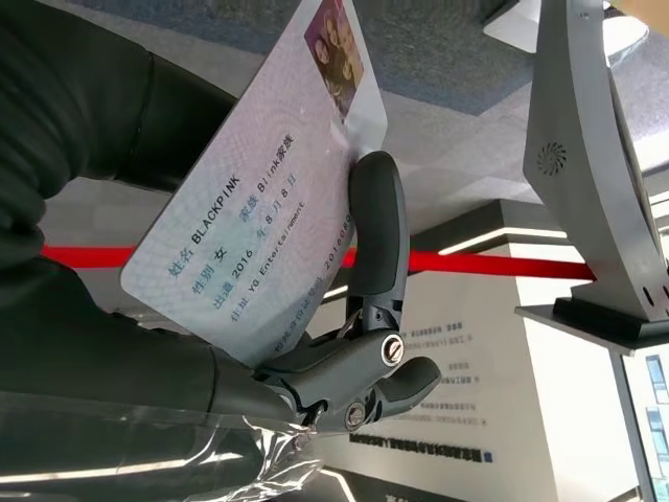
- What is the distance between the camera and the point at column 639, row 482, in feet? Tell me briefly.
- Roughly 10.9 ft.
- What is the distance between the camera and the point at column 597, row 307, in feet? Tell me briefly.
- Roughly 3.6 ft.
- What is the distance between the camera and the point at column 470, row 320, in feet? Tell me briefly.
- Roughly 11.4 ft.
